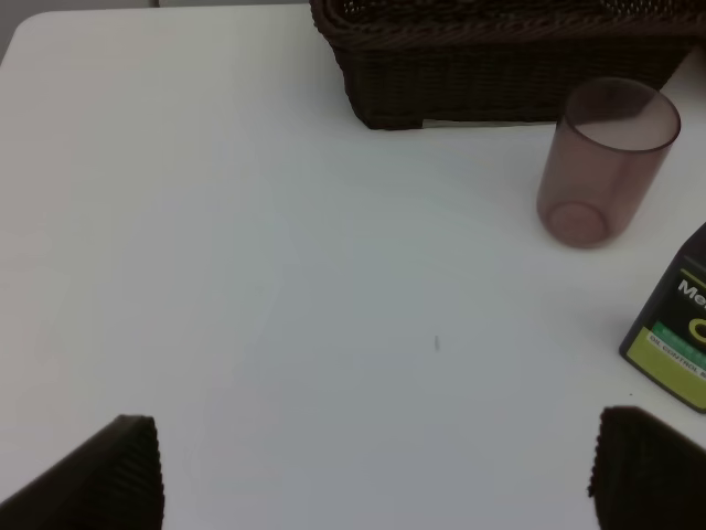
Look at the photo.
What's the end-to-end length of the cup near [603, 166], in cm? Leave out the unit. 11.5
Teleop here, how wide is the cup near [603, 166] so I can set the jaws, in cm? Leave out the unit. 6.7
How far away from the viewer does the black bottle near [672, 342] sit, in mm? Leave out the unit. 378
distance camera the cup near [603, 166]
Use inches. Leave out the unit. 16.3
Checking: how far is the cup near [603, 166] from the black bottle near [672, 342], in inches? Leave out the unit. 4.4
